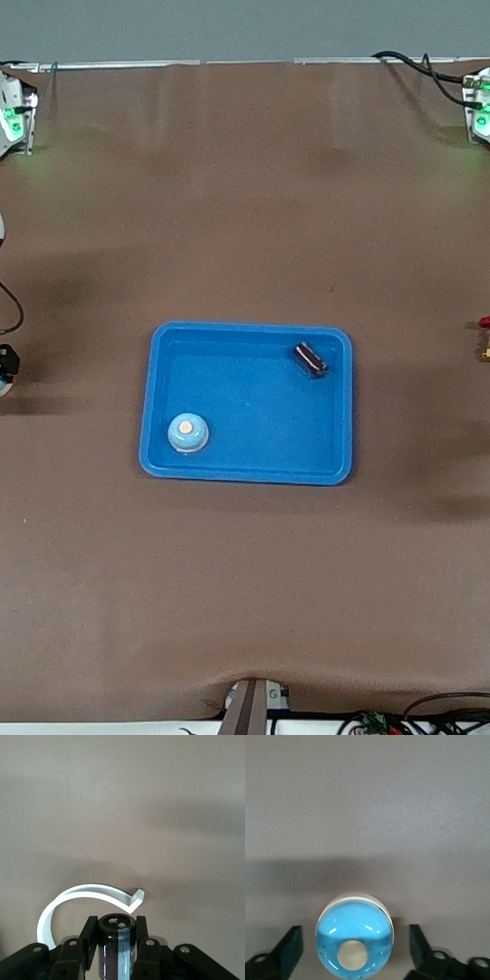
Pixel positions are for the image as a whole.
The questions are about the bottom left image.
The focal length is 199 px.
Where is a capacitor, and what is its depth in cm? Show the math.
Position in the image: (115, 947)
Edges: (98, 946), (133, 946)
Size in pixels = 133 - 98 = 35 px
True size ≈ 2.5 cm
Distance from the camera = focal length · true size / size in pixels = 199 · 2.5 / 35 = 14.2 cm
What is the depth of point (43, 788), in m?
0.238
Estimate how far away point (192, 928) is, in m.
0.269
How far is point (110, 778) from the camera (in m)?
0.226
